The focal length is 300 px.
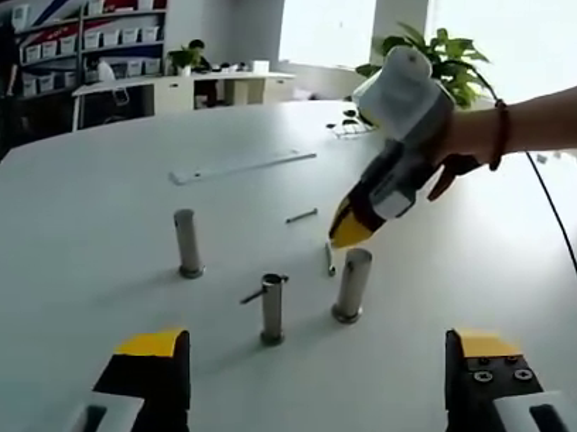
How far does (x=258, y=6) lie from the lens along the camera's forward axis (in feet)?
13.407

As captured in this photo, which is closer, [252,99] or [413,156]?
[413,156]

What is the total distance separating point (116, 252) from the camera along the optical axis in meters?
0.297

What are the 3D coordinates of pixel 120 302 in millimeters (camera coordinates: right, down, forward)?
(-154, 80, 235)

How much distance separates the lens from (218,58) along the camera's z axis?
4870 mm

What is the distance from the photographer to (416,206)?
435 millimetres

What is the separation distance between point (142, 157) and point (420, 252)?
536 millimetres

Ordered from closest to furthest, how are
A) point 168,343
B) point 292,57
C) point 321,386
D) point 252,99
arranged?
point 168,343
point 321,386
point 252,99
point 292,57

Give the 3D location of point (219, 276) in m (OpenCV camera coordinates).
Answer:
(-0.067, 0.058, 0.283)

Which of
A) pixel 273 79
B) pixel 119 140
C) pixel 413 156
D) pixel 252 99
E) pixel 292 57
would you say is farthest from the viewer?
pixel 292 57

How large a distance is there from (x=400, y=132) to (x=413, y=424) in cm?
22.1

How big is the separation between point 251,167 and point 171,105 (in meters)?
2.530

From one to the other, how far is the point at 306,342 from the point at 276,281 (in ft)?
0.221

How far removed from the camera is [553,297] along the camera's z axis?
24.7 centimetres

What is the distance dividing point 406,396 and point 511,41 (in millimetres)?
2627

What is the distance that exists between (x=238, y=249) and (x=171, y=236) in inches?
3.30

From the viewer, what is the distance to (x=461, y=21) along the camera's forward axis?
1845 mm

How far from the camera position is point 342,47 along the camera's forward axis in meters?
3.084

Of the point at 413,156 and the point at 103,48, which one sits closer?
the point at 413,156

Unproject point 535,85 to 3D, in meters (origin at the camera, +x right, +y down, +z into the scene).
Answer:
(1.861, -0.984, 1.534)

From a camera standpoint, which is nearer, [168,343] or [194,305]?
[168,343]

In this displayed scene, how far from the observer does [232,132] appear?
74.8 cm

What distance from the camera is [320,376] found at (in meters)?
0.193
